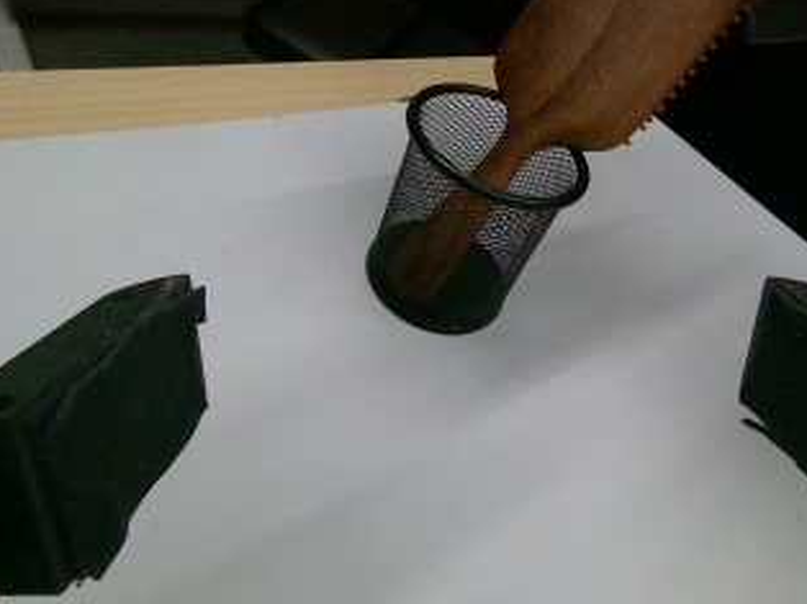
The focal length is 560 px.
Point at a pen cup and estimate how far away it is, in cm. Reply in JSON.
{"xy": [453, 111], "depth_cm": 28.1}
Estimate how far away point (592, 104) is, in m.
0.26
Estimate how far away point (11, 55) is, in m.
1.24
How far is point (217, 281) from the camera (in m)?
0.28
